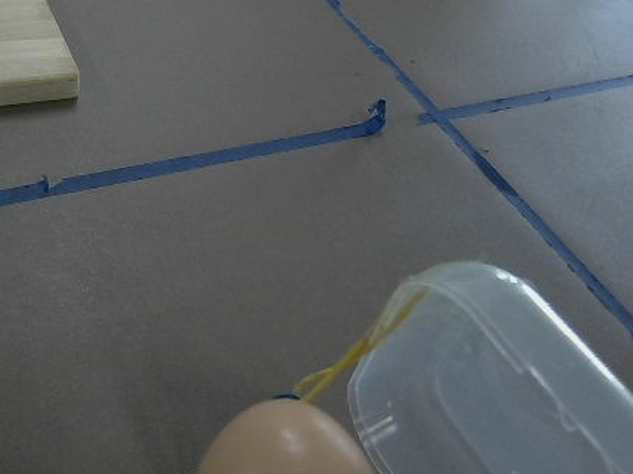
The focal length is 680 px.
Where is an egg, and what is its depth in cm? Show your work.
Pixel: (283, 452)
Edge pixels: (206, 451), (361, 451)
Size in the image = 361 - 206 = 155 px
Physical size ≈ 3.7 cm
Depth = focal length * physical size / size in the image = 680 * 3.7 / 155 = 16.2 cm
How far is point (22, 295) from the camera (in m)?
0.293
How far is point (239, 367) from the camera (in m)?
0.293
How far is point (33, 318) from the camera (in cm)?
28.6
